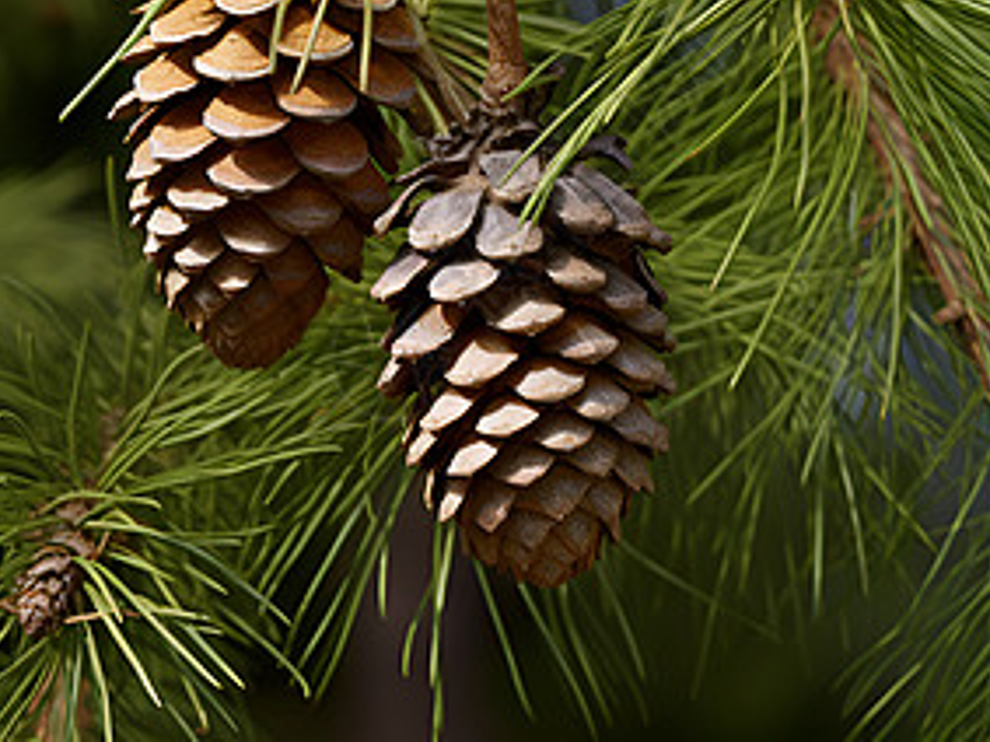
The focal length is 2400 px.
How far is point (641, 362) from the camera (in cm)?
40.0
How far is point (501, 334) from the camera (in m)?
0.397
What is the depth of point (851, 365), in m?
0.510
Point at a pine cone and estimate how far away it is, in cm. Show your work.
Position in the image: (526, 348)
Opposite edges: (501, 117), (550, 582)
Apparent span = √((550 − 501)² + (582 − 117)²) = 468 px
Actual span ≈ 7.7 cm
Depth = focal length × actual span ÷ apparent span = 2400 × 7.7 ÷ 468 = 39.5 cm
